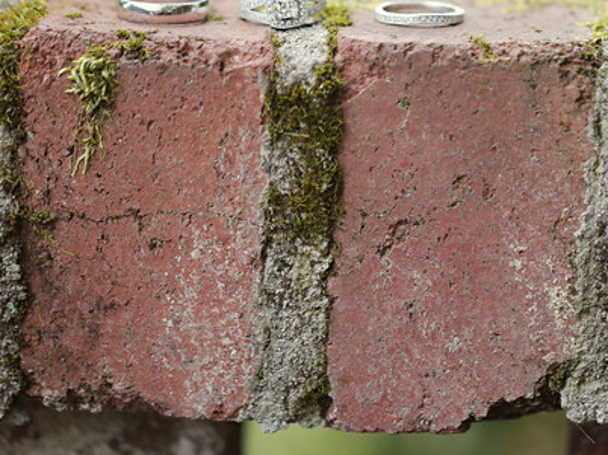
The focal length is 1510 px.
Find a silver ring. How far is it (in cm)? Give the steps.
Pixel: (164, 5)
Edge pixels: (117, 0), (207, 6)
Size in pixels = sqrt((207 - 117)^2 + (6 - 0)^2) = 90 px
Actual size ≈ 2.2 cm
Depth = focal length * actual size / size in pixels = 1510 * 2.2 / 90 = 36.9 cm
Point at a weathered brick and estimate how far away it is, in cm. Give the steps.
Pixel: (147, 222)
Edge pixels: (138, 407), (159, 29)
Size in pixels = sqrt((159 - 138)^2 + (407 - 29)^2) = 379 px
Actual size ≈ 8.9 cm
Depth = focal length * actual size / size in pixels = 1510 * 8.9 / 379 = 35.5 cm
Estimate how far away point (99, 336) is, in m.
0.363
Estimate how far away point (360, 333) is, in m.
0.359
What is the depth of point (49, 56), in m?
0.354
